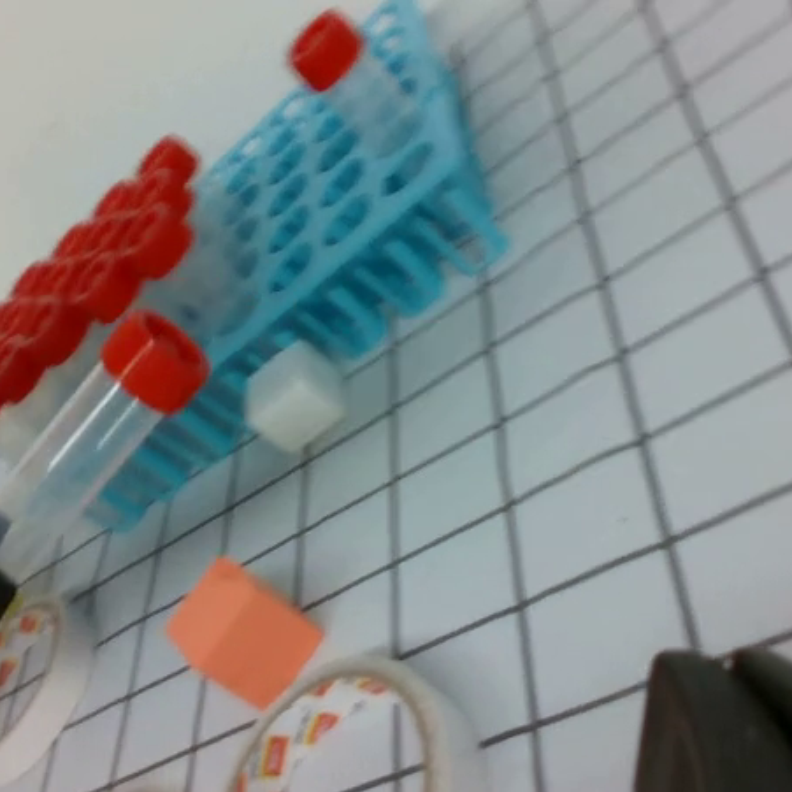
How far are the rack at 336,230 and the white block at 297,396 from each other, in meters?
~0.071 meters
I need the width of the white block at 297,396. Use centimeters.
~4.5 centimeters
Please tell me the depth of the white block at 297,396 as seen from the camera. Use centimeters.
~42.9 centimeters
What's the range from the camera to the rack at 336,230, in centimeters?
~43.9 centimeters
